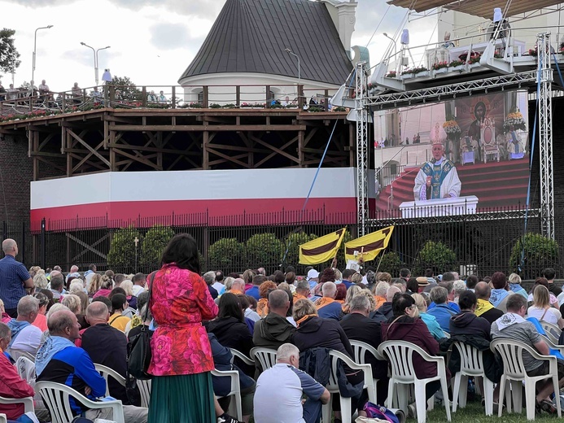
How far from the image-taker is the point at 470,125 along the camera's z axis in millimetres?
27016

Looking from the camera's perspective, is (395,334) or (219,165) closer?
(395,334)

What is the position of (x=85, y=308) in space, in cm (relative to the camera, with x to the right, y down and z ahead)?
(-230, 114, 1026)

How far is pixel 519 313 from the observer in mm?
9375

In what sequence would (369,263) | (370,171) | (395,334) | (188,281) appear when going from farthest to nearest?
(370,171)
(369,263)
(395,334)
(188,281)

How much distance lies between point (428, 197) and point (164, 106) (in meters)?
10.8

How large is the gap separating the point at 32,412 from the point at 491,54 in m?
20.8

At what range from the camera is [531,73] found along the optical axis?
25.3 meters

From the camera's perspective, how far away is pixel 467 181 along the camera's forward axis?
88.0 ft

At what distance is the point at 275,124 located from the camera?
111 feet

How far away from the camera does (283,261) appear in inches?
1060

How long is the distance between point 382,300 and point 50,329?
17.5 ft

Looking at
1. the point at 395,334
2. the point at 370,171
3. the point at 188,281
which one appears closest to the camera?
the point at 188,281

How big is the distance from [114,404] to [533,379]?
447cm

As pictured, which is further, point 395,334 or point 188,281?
point 395,334

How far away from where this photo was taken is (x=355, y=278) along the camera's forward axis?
1398 centimetres

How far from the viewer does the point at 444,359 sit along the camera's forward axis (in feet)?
33.1

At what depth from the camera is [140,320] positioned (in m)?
8.95

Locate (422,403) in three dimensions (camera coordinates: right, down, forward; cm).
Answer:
(145, 197, 905)

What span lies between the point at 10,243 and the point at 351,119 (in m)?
19.7

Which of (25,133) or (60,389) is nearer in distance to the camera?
(60,389)

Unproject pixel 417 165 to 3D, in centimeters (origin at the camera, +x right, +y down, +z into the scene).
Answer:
(438, -148, 2831)

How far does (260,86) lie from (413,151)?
8.49 meters
